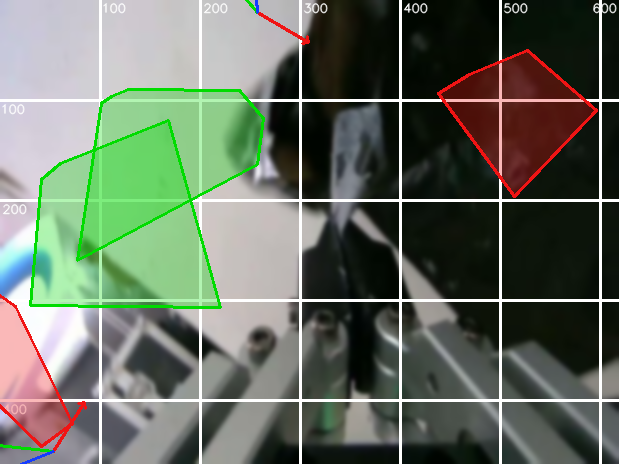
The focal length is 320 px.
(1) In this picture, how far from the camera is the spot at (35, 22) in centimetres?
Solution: around 41.4 cm
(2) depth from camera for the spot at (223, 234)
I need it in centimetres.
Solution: around 51.9 cm
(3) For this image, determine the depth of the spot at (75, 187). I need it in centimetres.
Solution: around 60.7 cm
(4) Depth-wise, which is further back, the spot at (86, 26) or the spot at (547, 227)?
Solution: the spot at (86, 26)
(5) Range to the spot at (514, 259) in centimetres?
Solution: around 27.4 cm
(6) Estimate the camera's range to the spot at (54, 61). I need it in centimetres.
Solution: around 43.9 cm
